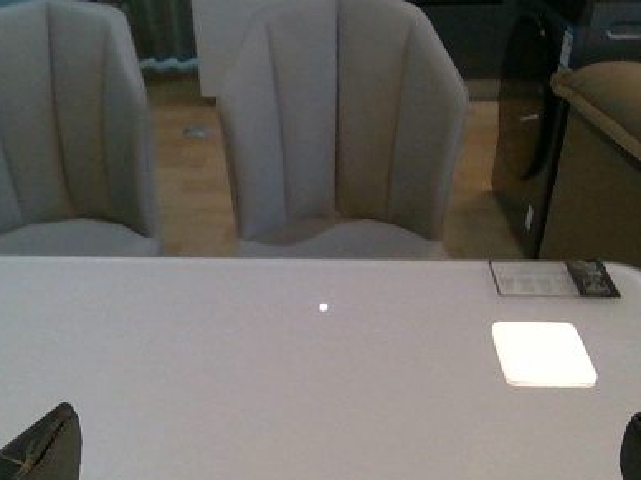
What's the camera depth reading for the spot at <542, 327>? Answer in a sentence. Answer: Along the camera's viewing axis, the spot at <542, 327> is 71 centimeters out.
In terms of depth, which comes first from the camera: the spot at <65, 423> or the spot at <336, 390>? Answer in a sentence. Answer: Checking the spot at <65, 423> against the spot at <336, 390>, the one with less depth is the spot at <65, 423>.
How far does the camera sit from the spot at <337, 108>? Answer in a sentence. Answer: The image puts the spot at <337, 108> at a depth of 129 centimeters.
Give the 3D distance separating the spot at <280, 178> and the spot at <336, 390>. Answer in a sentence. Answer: The straight-line distance between the spot at <280, 178> and the spot at <336, 390> is 79 centimeters.
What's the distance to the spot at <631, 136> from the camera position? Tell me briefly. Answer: The depth at the spot at <631, 136> is 144 centimeters.
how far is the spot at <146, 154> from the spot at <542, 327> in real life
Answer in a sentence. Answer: The actual distance between the spot at <542, 327> and the spot at <146, 154> is close to 90 centimeters.
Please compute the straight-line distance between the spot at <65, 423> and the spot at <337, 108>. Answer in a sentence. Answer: distance from the spot at <65, 423> to the spot at <337, 108> is roughly 124 centimeters
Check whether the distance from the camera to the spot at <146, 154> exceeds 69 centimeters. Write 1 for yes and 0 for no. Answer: 1
